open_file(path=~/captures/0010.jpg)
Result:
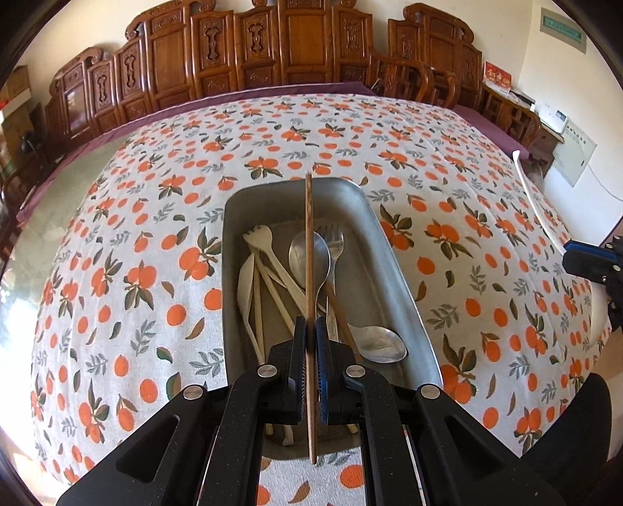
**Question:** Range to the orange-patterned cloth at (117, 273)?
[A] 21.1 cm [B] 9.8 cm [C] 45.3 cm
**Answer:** A

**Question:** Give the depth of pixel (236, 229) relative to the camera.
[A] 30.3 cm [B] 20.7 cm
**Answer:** B

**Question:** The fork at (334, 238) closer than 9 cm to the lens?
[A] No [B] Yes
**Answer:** A

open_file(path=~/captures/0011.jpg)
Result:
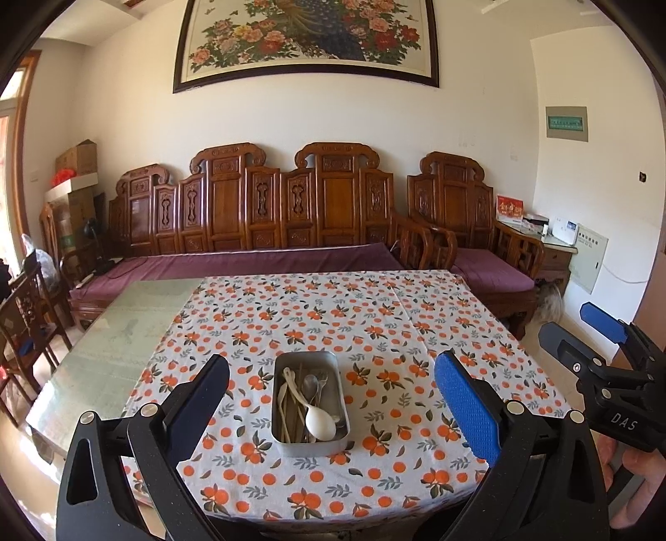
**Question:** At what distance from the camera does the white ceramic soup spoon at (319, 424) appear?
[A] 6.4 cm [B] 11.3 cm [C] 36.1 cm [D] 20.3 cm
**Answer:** C

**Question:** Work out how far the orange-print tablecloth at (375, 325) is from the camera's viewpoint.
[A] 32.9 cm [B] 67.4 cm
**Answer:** B

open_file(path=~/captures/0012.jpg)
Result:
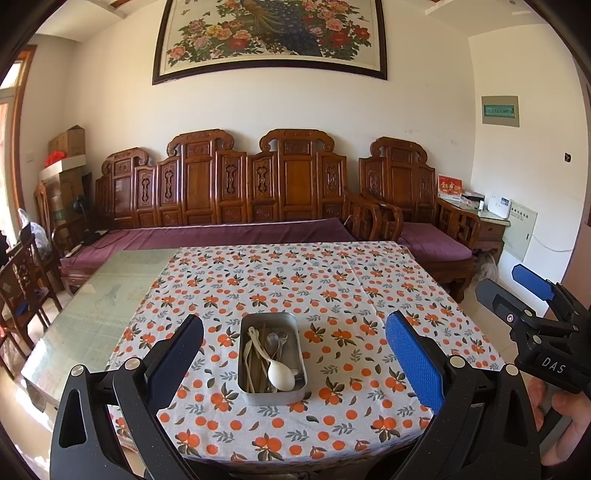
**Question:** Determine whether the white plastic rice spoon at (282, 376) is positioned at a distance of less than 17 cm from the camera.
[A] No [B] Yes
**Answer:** A

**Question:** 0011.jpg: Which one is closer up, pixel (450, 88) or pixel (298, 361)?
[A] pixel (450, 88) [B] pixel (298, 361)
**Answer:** B

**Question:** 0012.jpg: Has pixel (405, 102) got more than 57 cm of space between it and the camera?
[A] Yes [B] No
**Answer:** A

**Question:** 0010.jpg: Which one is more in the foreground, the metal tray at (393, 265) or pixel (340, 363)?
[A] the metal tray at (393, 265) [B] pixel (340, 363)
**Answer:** B

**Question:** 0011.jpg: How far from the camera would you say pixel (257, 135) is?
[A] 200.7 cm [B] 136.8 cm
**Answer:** B

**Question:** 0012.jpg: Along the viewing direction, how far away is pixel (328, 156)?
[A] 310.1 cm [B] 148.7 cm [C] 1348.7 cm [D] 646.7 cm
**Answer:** B

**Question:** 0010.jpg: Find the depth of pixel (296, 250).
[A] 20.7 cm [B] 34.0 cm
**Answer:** A

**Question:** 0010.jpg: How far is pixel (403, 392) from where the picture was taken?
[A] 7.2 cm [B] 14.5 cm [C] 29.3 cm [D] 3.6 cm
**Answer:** A

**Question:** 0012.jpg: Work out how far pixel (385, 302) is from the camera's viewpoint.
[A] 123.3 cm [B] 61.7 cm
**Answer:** B

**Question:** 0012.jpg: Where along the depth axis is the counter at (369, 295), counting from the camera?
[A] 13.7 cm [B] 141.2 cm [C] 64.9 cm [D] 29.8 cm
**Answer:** C

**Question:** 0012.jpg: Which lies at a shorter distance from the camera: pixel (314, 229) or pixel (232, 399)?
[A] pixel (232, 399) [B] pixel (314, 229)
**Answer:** A

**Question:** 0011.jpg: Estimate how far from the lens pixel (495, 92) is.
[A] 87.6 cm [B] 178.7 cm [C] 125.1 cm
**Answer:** C

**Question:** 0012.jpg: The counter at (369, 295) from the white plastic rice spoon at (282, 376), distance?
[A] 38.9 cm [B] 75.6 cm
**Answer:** A

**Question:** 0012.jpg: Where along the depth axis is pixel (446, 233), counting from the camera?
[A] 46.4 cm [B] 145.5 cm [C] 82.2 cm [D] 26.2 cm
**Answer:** B

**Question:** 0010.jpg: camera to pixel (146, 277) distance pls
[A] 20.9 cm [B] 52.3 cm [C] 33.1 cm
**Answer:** A

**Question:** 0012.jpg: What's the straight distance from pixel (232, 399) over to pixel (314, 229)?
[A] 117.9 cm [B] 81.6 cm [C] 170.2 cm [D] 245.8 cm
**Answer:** A

